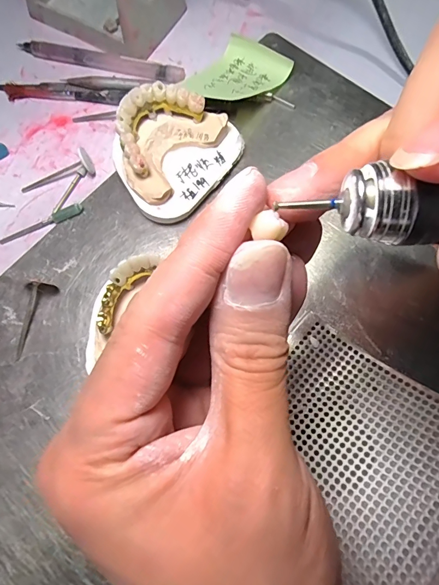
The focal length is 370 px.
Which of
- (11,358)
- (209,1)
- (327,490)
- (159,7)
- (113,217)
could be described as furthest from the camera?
(209,1)

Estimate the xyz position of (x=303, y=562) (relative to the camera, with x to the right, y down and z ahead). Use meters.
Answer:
(0.019, 0.061, 0.084)

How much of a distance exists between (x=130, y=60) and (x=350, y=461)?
280 millimetres

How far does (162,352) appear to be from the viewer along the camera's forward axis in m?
0.087

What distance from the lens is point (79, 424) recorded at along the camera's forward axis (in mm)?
88

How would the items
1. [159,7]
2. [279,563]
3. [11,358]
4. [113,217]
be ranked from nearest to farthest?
[279,563], [11,358], [113,217], [159,7]

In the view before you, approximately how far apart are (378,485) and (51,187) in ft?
0.805

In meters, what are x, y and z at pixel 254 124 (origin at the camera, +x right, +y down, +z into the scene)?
(0.024, -0.114, 0.251)

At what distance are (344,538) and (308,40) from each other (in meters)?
0.310

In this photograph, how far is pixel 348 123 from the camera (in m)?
0.249

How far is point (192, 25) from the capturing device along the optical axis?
27.7 centimetres

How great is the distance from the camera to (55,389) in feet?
0.663

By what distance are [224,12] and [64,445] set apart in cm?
31.6

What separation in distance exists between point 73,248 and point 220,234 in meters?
0.169

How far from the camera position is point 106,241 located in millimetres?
228

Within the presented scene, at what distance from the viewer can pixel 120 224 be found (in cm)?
23.1

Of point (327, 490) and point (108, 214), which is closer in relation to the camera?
point (327, 490)

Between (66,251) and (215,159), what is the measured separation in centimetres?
10.8

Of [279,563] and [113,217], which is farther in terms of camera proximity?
[113,217]

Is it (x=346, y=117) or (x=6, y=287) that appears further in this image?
(x=346, y=117)

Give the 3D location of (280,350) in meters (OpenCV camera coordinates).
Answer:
(0.016, 0.015, 0.095)

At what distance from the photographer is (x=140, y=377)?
86 mm

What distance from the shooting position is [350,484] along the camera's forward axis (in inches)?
6.46
